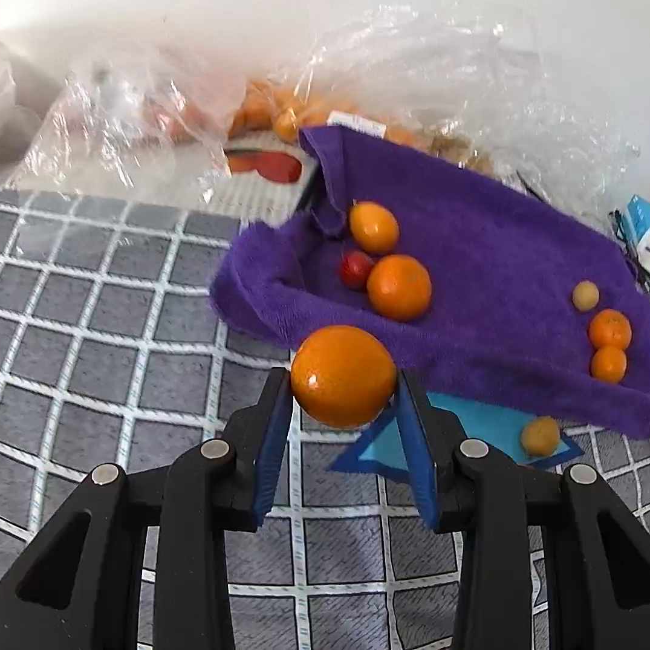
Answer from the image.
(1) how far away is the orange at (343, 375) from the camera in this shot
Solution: 106 mm
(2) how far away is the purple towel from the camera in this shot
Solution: 245 mm
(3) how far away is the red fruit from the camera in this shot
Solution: 227 mm
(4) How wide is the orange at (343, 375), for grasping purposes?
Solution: 32 mm
